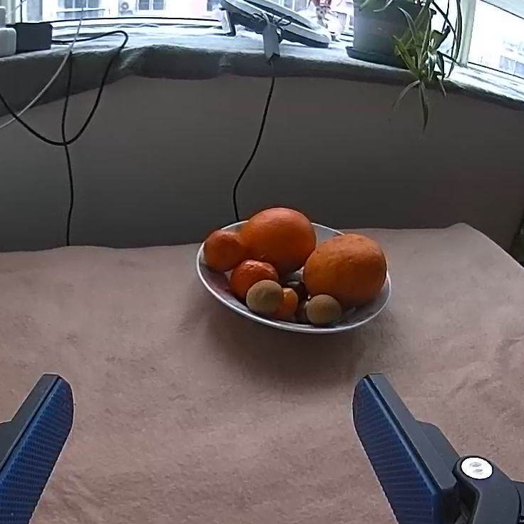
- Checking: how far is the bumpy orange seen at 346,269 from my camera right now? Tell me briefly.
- Looks like 33.8 centimetres.
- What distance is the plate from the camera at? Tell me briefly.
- 37.1 centimetres, roughly.
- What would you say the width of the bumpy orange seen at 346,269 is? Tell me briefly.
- It measures about 6.6 centimetres.
